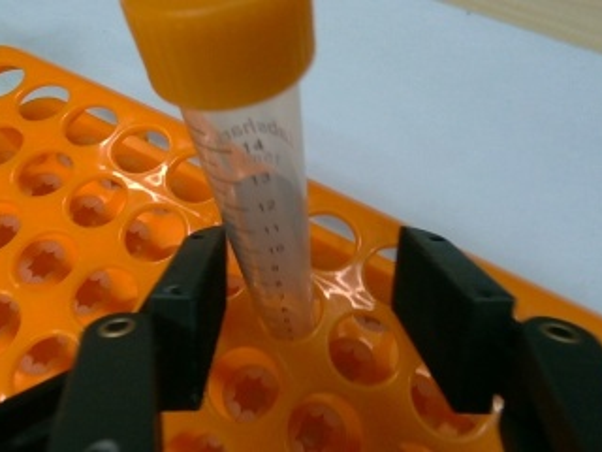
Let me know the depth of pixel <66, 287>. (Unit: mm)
108 mm

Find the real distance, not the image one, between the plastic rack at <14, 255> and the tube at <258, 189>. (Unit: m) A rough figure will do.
0.10 m

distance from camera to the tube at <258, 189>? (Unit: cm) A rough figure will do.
5 cm

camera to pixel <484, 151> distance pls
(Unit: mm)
197 mm

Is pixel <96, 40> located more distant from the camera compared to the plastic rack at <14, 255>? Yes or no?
Yes

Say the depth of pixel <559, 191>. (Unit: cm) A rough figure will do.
19 cm

